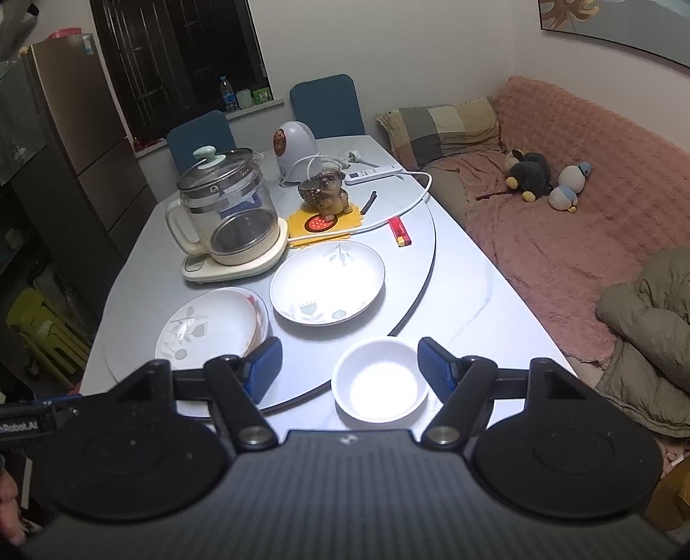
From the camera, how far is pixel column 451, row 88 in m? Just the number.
1.68
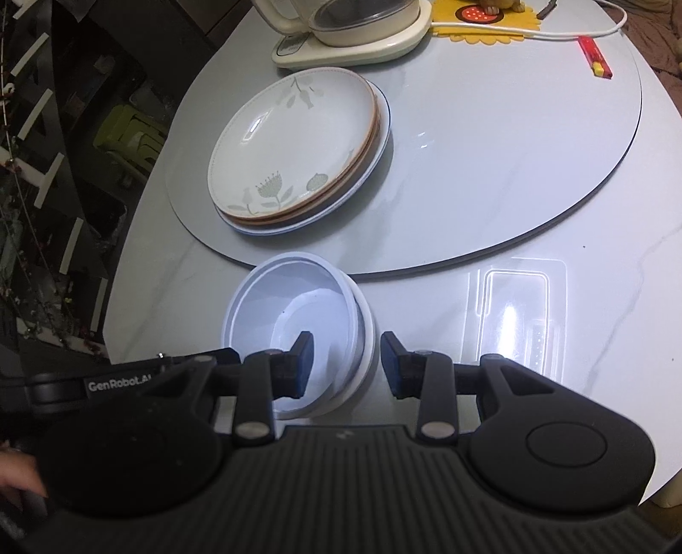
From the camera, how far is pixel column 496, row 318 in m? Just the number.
0.22
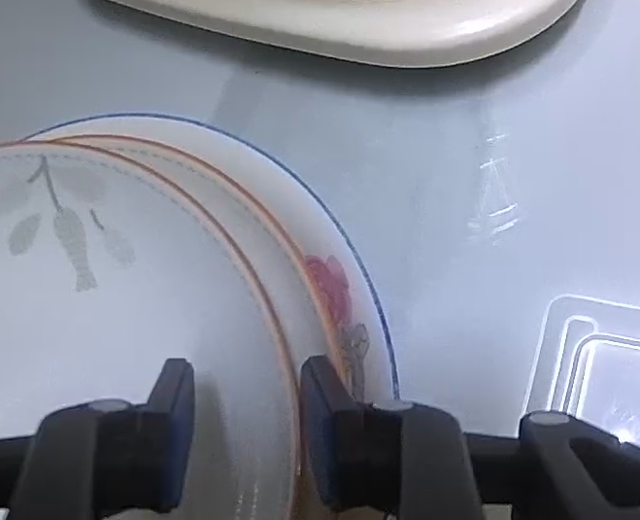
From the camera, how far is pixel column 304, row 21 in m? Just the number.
0.22
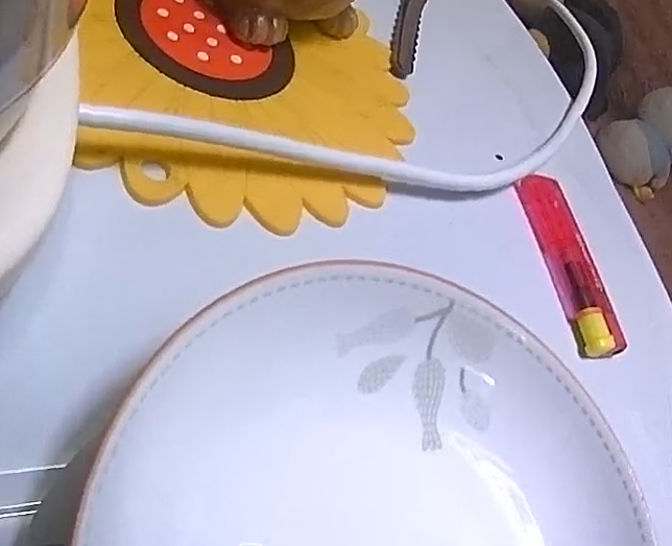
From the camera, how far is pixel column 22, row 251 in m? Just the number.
0.16
